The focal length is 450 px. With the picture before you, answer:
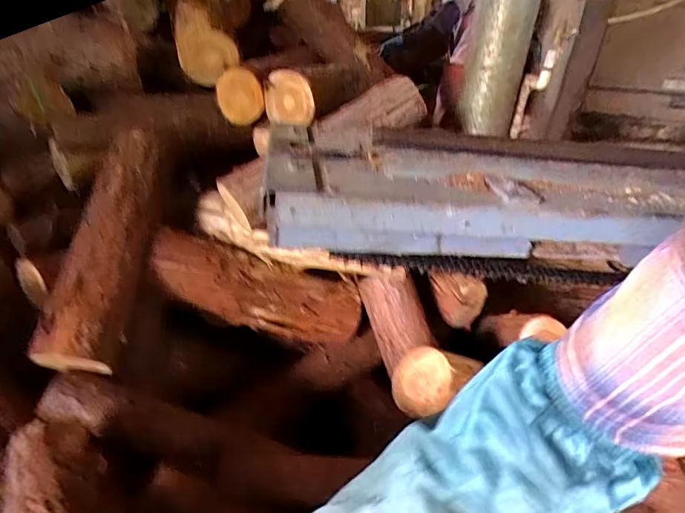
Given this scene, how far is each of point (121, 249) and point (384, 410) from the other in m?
0.672

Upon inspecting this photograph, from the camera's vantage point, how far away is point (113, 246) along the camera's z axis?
2.767 feet

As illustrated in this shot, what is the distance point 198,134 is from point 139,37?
362 millimetres

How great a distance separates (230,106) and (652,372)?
1187mm

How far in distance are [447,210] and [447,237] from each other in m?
0.037

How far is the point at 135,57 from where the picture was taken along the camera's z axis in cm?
122.7

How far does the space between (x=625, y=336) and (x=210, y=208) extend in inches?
37.44

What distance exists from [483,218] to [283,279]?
61.1cm

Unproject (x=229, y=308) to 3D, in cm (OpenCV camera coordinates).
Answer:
(-25.3, 11.7, 99.8)

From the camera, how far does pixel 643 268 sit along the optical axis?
238 millimetres

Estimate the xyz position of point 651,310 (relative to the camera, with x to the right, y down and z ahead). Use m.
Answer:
(0.152, 0.027, 0.220)

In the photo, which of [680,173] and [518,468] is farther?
[680,173]

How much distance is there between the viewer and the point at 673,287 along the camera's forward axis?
21.1 centimetres

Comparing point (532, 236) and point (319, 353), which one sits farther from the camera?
point (319, 353)

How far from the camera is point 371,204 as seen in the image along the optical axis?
0.500m

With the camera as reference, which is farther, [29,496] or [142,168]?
[142,168]

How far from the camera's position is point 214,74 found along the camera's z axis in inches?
47.58

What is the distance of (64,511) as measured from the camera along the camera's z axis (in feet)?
1.830

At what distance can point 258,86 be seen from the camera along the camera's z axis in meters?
1.089

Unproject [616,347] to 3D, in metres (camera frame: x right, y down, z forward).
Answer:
(0.143, 0.048, 0.233)

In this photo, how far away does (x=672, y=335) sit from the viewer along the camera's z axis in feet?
0.692

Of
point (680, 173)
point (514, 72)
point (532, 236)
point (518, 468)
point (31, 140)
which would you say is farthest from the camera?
point (514, 72)

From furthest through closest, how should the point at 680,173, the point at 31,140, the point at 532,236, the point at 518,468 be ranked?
the point at 31,140, the point at 680,173, the point at 532,236, the point at 518,468
